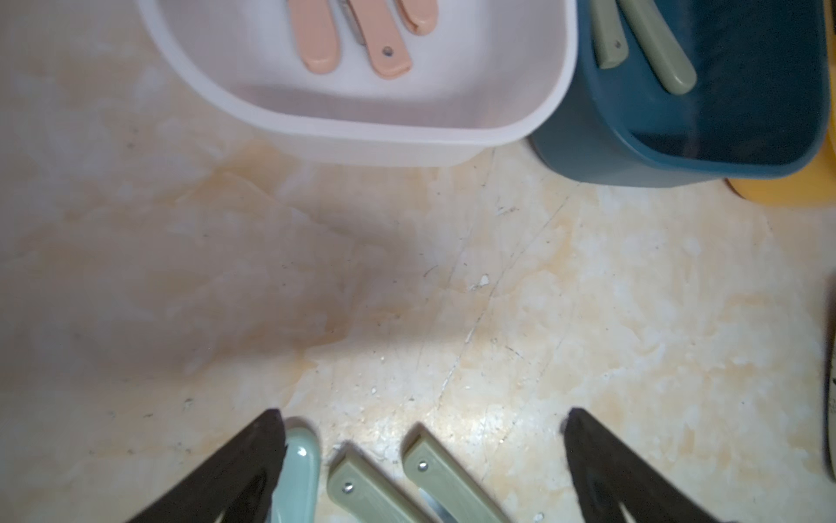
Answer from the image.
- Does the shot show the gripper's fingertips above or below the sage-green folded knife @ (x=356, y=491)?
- above
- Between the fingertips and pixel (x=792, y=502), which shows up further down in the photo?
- pixel (x=792, y=502)
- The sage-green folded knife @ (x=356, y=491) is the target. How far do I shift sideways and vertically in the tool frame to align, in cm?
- left by 3.4 cm / down by 8.2 cm
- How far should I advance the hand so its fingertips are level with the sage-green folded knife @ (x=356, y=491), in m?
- 0.023 m
